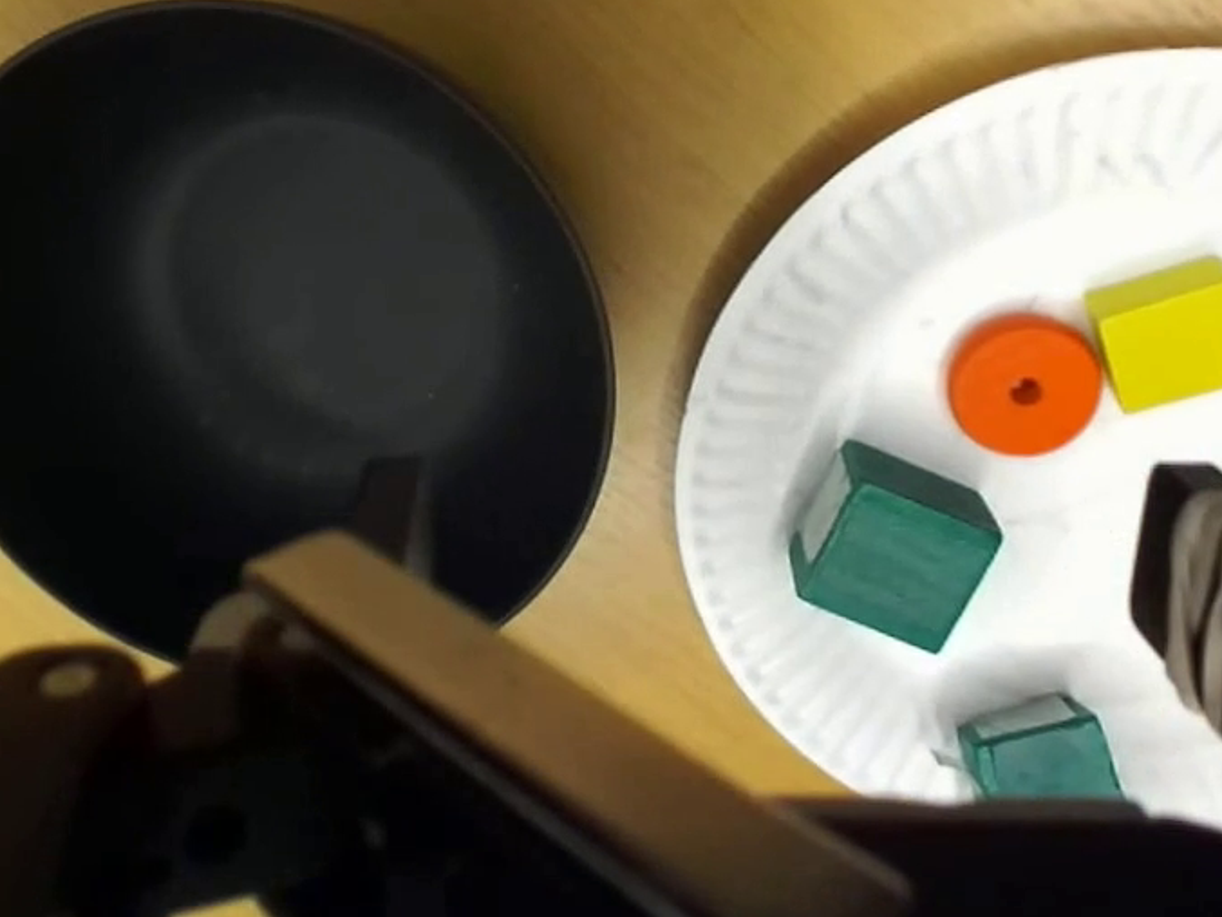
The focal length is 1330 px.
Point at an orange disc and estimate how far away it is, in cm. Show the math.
Location: (1025, 373)
Opposite edges: (948, 384), (1101, 384)
Size in the image = 1101 - 948 = 153 px
Real size ≈ 3.8 cm
Depth = focal length · real size / size in the image = 1330 · 3.8 / 153 = 33.0 cm
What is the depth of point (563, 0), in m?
0.33
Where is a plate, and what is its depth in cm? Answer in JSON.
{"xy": [1137, 161], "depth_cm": 31.7}
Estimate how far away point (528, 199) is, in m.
0.33
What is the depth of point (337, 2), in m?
0.34
